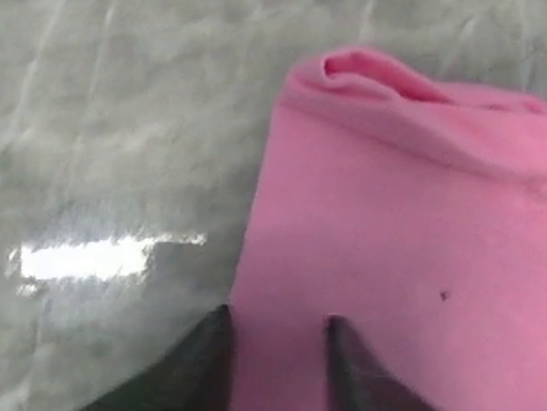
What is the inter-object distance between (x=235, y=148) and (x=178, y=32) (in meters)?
0.028

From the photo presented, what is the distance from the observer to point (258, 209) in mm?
155

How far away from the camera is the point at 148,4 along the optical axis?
0.505ft

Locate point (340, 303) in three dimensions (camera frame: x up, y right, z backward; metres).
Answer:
(-0.022, 0.015, -0.154)

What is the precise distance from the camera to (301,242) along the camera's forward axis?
15.4 cm

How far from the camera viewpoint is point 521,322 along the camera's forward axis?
155 millimetres

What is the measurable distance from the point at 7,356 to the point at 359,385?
0.088 meters

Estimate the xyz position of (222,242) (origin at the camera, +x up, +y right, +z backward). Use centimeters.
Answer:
(-0.8, -1.1, -15.4)

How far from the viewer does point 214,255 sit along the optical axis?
0.505ft

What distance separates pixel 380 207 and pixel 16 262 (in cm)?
8.0

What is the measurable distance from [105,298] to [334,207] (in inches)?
2.13

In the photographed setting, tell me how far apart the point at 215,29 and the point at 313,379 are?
0.080m

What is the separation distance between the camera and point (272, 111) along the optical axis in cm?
15.5

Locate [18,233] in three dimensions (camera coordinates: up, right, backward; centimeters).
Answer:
(-0.6, -5.5, -15.2)

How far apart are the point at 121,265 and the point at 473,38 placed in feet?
0.306

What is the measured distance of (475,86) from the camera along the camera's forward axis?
0.156 metres

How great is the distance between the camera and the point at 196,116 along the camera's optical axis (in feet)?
0.506

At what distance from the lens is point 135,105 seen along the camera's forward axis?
0.154 m
